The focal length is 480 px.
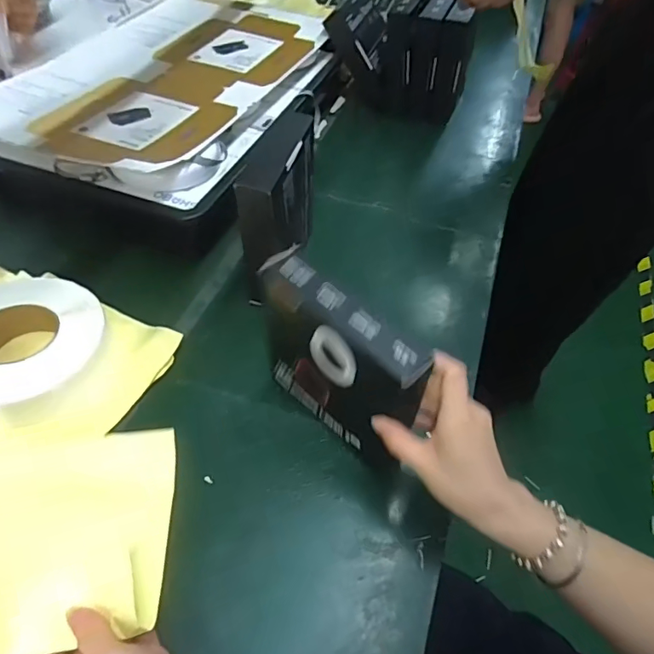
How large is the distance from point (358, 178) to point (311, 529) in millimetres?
519

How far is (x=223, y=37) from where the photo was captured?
842 mm

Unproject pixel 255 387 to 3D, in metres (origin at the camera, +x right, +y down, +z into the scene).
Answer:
(-0.073, 0.065, 0.491)

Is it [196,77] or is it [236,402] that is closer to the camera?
[236,402]

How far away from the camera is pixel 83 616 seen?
314 millimetres

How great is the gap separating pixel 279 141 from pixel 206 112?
0.209m

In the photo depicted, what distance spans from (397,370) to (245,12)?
0.861 meters

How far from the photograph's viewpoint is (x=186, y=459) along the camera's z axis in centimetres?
44.5

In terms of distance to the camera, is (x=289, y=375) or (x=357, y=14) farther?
(x=357, y=14)

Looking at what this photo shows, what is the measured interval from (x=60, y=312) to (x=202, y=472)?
0.233m

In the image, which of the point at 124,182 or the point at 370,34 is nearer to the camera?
the point at 124,182

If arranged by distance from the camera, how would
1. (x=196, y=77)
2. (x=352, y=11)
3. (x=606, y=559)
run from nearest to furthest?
1. (x=606, y=559)
2. (x=196, y=77)
3. (x=352, y=11)

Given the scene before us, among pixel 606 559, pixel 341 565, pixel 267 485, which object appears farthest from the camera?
pixel 267 485

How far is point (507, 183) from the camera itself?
2.466 ft

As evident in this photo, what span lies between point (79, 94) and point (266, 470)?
59.1cm

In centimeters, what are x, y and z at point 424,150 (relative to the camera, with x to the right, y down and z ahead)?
(16.3, -28.6, 80.6)

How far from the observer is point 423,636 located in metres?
0.344

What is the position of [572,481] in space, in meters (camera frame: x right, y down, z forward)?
(0.680, 0.429, 1.236)

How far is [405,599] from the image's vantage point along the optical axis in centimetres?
36.1

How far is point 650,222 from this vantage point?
76.6cm

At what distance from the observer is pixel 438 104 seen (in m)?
0.856

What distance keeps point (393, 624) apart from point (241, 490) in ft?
0.569

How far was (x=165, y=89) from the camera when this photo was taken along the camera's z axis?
72.3 cm
